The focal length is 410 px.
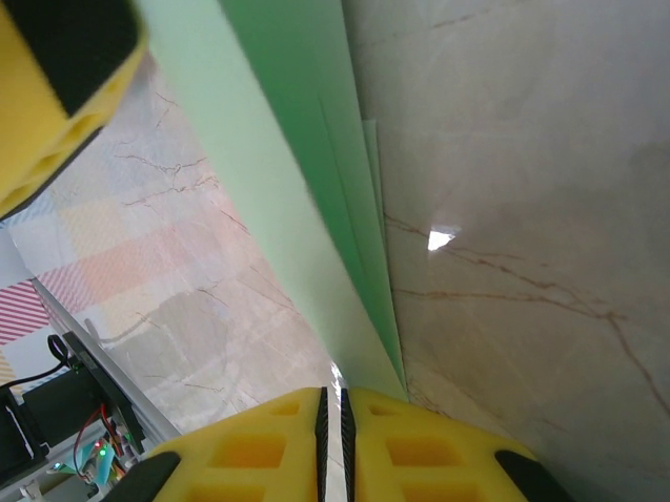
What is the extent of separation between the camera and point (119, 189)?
0.505ft

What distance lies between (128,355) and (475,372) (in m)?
0.277

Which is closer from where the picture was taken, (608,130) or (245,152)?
(608,130)

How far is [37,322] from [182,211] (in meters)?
0.721

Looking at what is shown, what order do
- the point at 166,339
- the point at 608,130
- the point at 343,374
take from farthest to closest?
the point at 166,339
the point at 343,374
the point at 608,130

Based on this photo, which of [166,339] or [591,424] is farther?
[166,339]

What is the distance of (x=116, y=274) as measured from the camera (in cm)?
21.3

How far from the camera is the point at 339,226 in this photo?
69mm

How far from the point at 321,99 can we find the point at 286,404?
0.184ft

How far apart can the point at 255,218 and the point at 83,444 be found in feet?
1.553

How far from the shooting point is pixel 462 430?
0.069m

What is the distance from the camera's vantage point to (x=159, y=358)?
0.216 meters

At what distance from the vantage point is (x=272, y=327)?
0.109 metres

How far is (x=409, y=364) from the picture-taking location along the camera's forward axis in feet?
0.249

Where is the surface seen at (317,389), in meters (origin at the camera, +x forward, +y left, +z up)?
(0.086, 0.004, -0.029)

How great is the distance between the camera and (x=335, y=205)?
0.221ft

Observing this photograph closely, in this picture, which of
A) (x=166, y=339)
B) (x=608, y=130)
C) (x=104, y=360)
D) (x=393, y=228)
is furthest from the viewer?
(x=104, y=360)

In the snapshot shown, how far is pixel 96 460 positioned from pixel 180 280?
0.432m

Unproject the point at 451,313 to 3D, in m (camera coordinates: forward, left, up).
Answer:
(0.064, -0.018, -0.010)

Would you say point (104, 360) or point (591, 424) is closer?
point (591, 424)

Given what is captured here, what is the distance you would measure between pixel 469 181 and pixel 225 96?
4.5cm

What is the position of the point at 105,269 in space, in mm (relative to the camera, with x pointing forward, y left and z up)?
(226, 127, -10)

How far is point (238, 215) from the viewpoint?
99 millimetres
